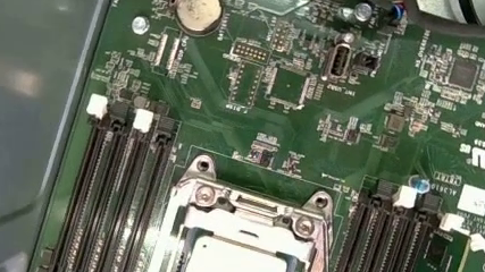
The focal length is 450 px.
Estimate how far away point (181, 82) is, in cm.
20.5
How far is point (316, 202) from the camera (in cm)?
20.5
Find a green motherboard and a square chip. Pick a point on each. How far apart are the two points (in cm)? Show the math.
Green motherboard: at (309, 93), depth ≈ 20.4 cm
Square chip: at (463, 76), depth ≈ 20.2 cm
Offset in the image plane ≈ 7.1 cm
Depth offset = 20.4 − 20.2 = 0.2 cm
Distance = √(offset in the image plane² + depth offset²) = √(7.1² + 0.2²) = 7.1 cm
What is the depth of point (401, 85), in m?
0.203
